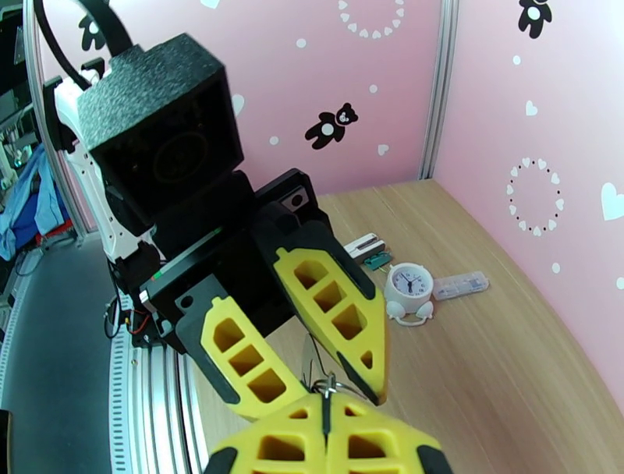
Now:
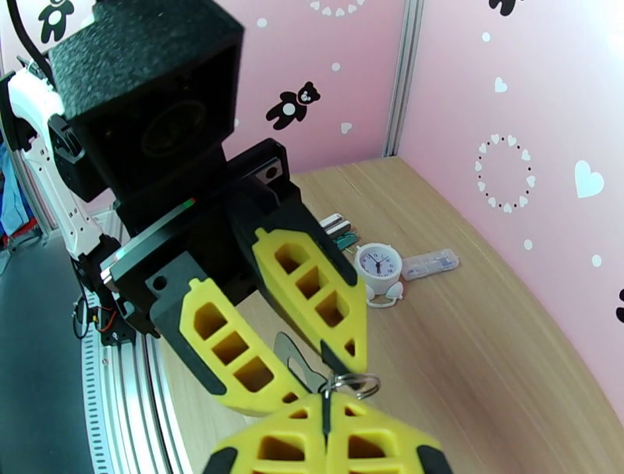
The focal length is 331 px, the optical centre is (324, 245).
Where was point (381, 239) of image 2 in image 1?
[414, 260]
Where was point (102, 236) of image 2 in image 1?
[141, 243]
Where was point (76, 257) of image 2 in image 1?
[113, 260]
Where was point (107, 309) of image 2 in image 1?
[140, 312]
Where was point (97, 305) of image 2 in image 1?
[130, 308]
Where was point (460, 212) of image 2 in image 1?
[492, 235]
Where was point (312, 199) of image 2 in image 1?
[348, 218]
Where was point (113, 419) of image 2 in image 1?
[137, 418]
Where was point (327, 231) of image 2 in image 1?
[363, 249]
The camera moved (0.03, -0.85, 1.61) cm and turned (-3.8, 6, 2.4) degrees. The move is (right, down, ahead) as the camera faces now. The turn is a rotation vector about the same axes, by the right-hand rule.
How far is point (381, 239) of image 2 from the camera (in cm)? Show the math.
Same point in image 1: (414, 260)
Lens distortion: small
Corrected for the turn = (414, 260) rotated by (3.8, -6, -2.4) degrees = (378, 235)
Shift in y = 235 − 239 = -4 px, too small to triangulate
Depth by eye ≈ 66.5 cm
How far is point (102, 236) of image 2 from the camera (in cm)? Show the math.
Same point in image 1: (141, 243)
Lens distortion: too large to triangulate
Depth by eye ≈ 40.2 cm
